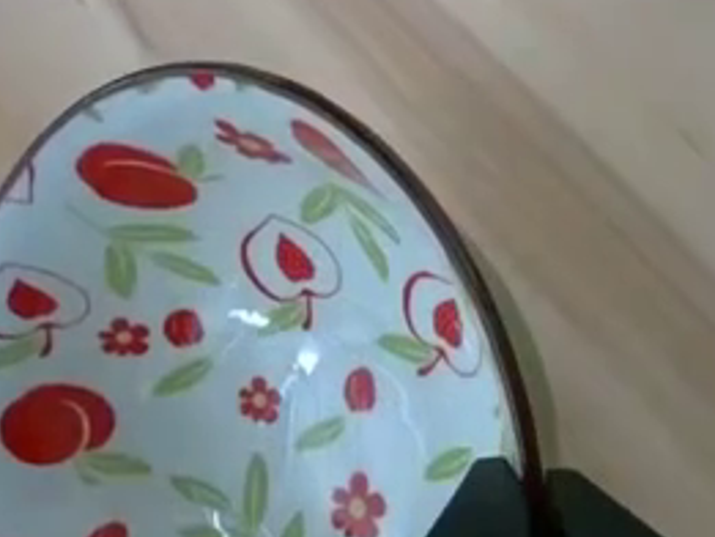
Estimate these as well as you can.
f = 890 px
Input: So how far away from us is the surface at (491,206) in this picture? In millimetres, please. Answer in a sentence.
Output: The distance from the camera to the surface at (491,206) is 228 mm.
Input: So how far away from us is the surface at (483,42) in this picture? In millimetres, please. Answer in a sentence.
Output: The distance from the camera to the surface at (483,42) is 242 mm.
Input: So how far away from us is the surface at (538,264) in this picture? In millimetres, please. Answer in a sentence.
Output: The distance from the camera to the surface at (538,264) is 219 mm.
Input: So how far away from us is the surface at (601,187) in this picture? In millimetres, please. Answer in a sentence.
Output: The distance from the camera to the surface at (601,187) is 219 mm.
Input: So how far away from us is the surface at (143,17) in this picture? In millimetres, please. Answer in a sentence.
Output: The distance from the camera to the surface at (143,17) is 287 mm.
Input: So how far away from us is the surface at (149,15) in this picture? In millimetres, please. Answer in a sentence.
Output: The distance from the camera to the surface at (149,15) is 286 mm.
